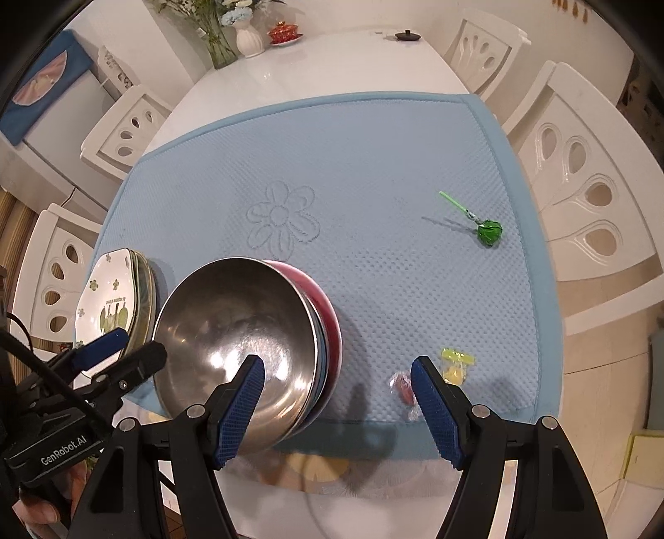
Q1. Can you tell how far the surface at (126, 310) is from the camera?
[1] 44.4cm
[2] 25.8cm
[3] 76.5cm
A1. 2

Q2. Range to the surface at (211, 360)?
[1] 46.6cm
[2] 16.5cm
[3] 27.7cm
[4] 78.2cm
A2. 2

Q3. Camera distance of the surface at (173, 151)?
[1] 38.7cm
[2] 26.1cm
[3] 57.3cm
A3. 1

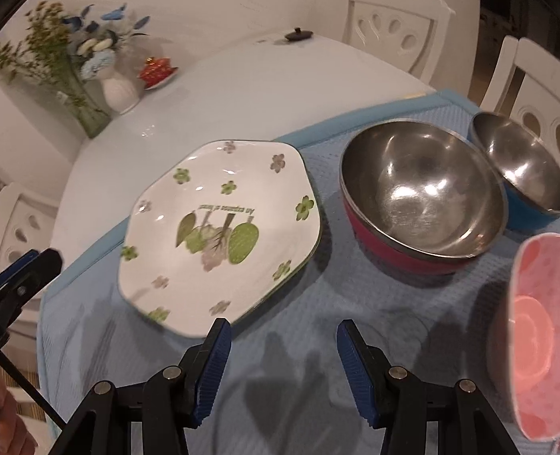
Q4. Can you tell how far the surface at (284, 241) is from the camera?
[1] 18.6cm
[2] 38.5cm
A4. 1

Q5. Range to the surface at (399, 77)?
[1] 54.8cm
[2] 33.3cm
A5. 2

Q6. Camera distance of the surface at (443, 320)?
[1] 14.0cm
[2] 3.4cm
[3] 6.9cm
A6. 1

